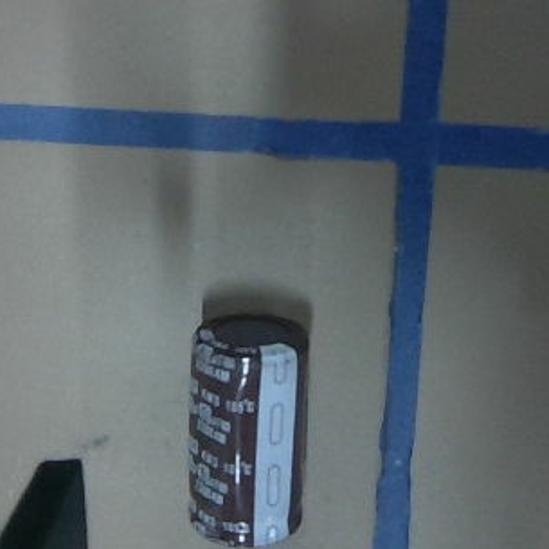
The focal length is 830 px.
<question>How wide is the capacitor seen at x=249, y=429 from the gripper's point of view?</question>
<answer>Approximately 2.8 cm.</answer>
